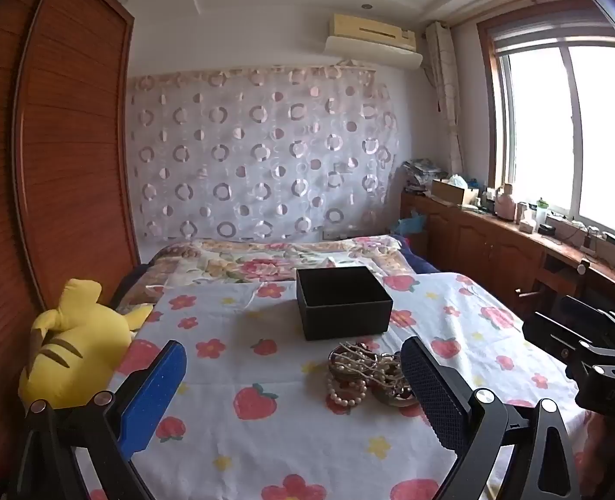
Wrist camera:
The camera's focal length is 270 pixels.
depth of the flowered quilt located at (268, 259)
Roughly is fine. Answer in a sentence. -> Its depth is about 1.3 m.
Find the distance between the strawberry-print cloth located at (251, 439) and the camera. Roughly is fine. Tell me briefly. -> Maybe 0.2 m.
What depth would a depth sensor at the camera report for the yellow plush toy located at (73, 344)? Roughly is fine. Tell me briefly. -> 0.4 m or so.
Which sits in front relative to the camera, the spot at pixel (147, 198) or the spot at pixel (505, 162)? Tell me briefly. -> The spot at pixel (505, 162), it seems.
